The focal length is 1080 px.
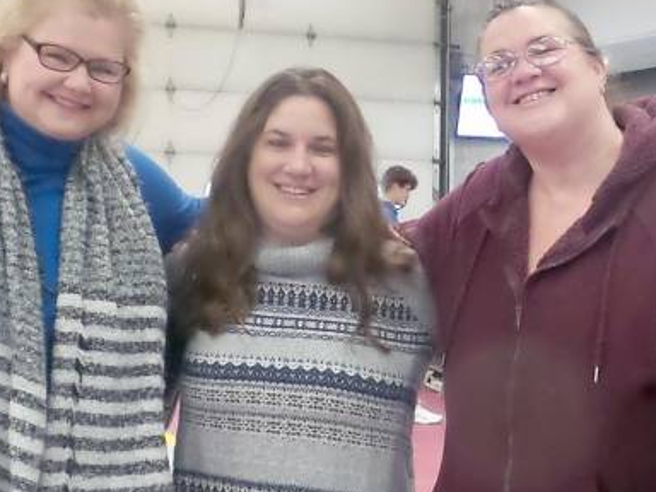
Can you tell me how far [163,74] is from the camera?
912 cm

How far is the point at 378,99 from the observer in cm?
999

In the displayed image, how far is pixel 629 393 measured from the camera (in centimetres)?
149

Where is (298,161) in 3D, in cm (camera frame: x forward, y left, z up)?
(185, 5, 14)

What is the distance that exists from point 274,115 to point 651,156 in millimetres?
645

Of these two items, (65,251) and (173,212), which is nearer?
(65,251)

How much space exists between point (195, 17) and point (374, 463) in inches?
313

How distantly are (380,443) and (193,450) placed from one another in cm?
32

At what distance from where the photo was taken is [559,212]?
1.66 meters

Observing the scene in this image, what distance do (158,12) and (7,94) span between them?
7.71 m

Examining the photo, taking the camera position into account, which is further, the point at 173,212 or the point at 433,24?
the point at 433,24

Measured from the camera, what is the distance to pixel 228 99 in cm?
941

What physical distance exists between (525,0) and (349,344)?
2.01 feet

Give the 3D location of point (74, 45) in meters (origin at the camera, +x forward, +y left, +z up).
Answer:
(1.63, 0.38, 0.30)

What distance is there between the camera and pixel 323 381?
175cm

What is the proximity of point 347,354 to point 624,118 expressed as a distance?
1.86 ft

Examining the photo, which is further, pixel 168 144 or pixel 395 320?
pixel 168 144

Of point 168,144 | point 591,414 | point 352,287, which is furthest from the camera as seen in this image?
point 168,144

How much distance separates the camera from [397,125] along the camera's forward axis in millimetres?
10062

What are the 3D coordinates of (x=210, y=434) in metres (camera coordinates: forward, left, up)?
(1.78, 0.20, -0.32)

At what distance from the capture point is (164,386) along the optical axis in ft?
5.89

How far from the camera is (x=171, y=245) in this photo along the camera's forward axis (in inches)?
79.1

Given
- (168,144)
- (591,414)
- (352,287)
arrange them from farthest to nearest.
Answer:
(168,144) → (352,287) → (591,414)
